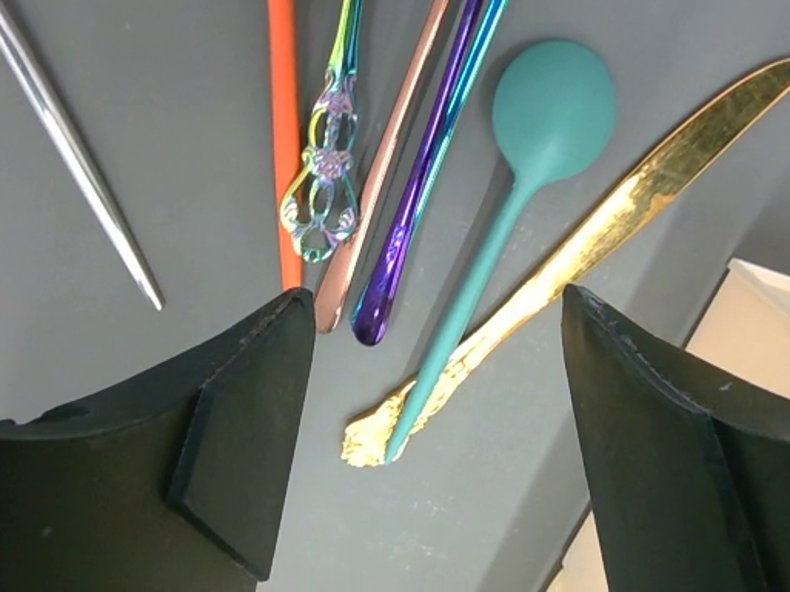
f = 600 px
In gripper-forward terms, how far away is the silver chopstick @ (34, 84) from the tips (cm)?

The silver chopstick @ (34, 84): 7.0 cm.

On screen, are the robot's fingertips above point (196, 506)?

Yes.

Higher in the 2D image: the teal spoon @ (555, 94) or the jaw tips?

In the 2D image, the teal spoon @ (555, 94) appears higher than the jaw tips.

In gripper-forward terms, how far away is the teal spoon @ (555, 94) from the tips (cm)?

The teal spoon @ (555, 94): 7.4 cm.

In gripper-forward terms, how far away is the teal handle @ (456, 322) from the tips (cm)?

The teal handle @ (456, 322): 3.4 cm.

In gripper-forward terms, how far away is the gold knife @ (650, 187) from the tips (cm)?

The gold knife @ (650, 187): 6.7 cm.

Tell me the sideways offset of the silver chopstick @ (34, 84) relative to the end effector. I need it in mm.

From here, 126 mm left.

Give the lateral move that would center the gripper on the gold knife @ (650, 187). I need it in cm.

That's 7.7 cm right.

